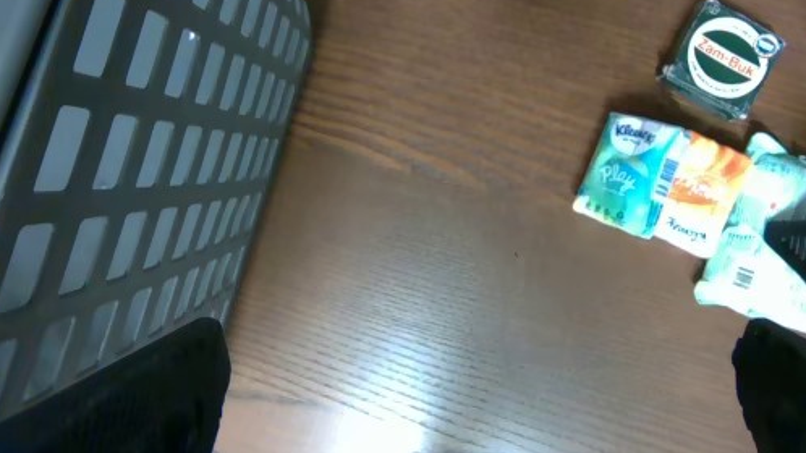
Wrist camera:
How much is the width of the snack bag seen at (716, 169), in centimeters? Around 4.1 centimeters
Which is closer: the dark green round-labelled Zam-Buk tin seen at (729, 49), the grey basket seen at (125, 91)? The grey basket
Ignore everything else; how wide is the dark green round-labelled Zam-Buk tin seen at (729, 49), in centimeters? Around 6.3 centimeters
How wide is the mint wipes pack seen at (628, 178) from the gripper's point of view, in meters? Around 0.051 meters
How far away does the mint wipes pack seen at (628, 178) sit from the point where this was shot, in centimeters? Around 34.0 centimeters
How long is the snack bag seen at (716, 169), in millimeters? Around 74 millimeters
